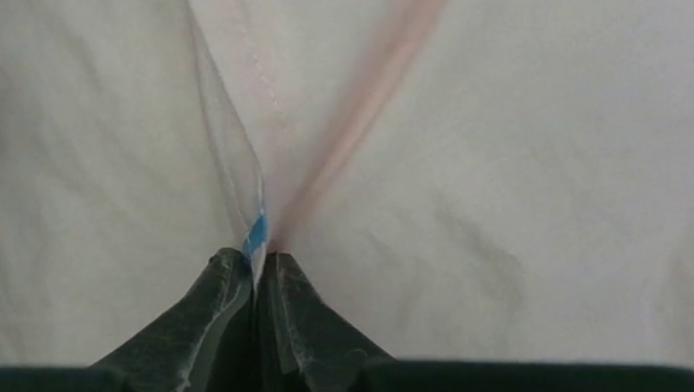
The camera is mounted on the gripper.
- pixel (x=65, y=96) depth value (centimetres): 15.7
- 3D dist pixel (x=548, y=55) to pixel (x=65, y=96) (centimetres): 12.6
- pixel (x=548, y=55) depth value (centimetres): 16.2
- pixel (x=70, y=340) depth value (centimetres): 16.3
